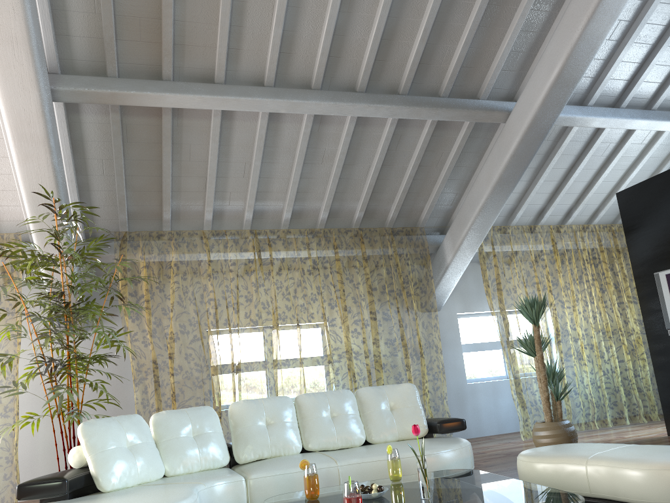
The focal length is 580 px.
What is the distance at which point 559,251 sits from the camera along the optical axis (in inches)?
555

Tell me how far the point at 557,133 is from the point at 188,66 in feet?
13.2

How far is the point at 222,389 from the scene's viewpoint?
408 inches

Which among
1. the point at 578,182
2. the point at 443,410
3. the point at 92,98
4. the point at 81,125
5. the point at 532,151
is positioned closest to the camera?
the point at 92,98

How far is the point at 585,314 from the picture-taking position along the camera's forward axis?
1381cm

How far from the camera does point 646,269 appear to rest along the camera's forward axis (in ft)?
20.0

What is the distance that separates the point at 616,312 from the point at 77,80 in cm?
1857

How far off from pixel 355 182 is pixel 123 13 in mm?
2859

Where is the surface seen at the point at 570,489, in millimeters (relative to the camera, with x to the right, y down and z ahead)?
(1232, 1242, 3029)

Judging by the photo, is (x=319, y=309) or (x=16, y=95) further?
(x=319, y=309)

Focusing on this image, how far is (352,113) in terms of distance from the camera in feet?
17.2

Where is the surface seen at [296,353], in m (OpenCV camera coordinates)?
(-0.78, 2.07, 11.75)

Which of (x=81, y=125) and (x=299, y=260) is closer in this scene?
(x=81, y=125)

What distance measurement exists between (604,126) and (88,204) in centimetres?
537

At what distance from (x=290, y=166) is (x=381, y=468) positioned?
3265 mm

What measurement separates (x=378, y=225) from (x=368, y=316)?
533 centimetres

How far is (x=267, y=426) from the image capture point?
4.04 m

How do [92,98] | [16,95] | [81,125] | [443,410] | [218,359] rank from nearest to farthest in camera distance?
1. [16,95]
2. [92,98]
3. [81,125]
4. [218,359]
5. [443,410]

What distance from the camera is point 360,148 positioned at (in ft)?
19.5

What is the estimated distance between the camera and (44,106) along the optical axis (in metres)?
4.20

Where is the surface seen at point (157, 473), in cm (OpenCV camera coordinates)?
(-107, 134, 351)

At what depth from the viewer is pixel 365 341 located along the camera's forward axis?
15.5 meters

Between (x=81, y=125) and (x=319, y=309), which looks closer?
(x=81, y=125)
